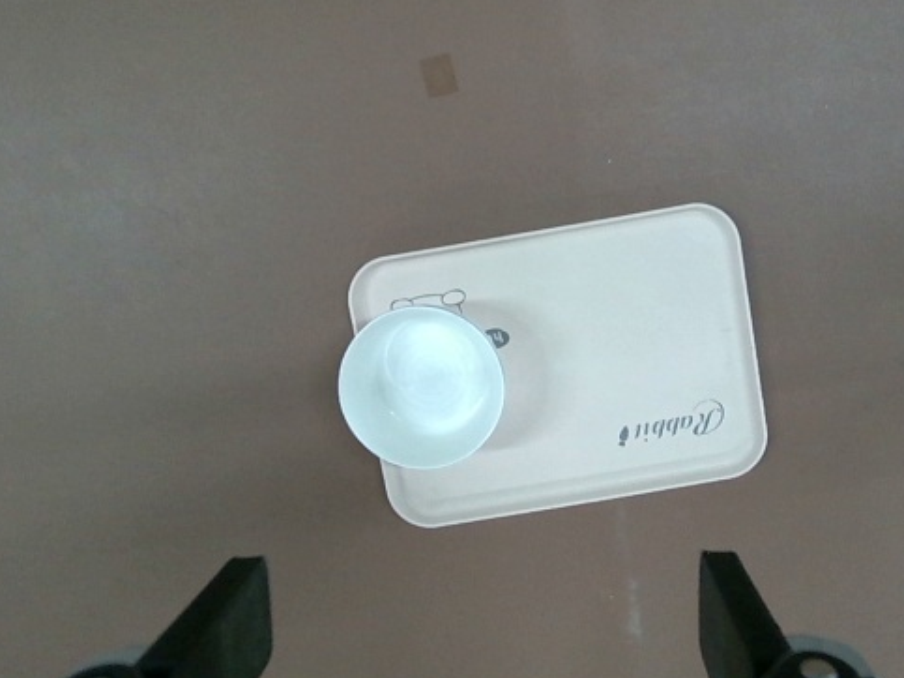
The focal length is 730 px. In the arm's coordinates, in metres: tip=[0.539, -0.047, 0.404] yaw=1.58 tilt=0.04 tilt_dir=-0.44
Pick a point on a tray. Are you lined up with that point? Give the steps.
Tray: at (616, 321)
Spot straight below the gripper: (530, 306)
Error right in the image ≈ 0.067 m
Error up in the image ≈ -0.012 m
Image right, in the arm's axes = (cos(yaw), sin(yaw)) = (cos(1.58), sin(1.58)) = (-0.009, 1.000)
Image up, in the arm's axes = (-sin(yaw), cos(yaw)) = (-1.000, -0.009)
Move = error right * image right + error up * image up = 0.067 * (-0.009, 1.000) + (-0.012) * (-1.000, -0.009) = (0.011, 0.067) m
New position = tip + move = (0.539, -0.047) + (0.011, 0.067) = (0.550, 0.020) m
Distance to move = sqrt(0.011^2 + 0.067^2) = 0.068 m
Lined up (within 0.02 m)? 0.068 >= 0.02, so no
